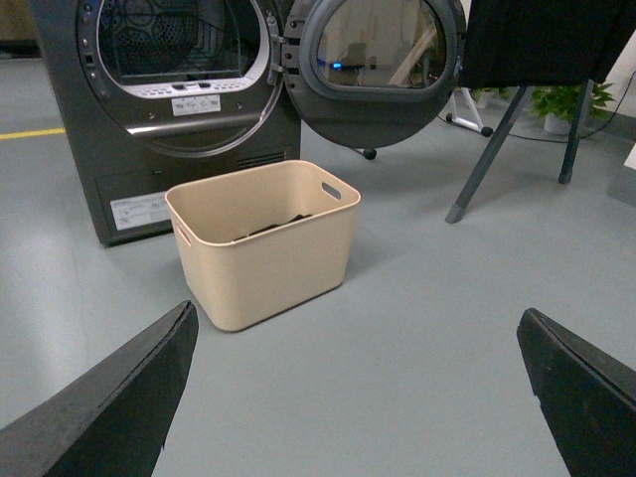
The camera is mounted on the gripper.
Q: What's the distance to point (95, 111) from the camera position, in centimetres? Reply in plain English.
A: Point (95, 111) is at a depth of 89.2 centimetres.
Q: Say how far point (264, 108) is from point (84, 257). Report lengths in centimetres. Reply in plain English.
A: Taking depth into account, point (264, 108) and point (84, 257) are 61.3 centimetres apart.
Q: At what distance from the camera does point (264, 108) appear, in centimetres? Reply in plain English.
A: In this image, the depth of point (264, 108) is roughly 104.9 centimetres.
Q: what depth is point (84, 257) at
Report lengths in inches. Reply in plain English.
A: In camera coordinates, point (84, 257) has a depth of 40.5 inches.
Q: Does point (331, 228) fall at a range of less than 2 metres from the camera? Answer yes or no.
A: yes
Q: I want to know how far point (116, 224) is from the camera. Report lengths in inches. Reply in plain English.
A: From where the picture was taken, point (116, 224) is about 40.1 inches away.
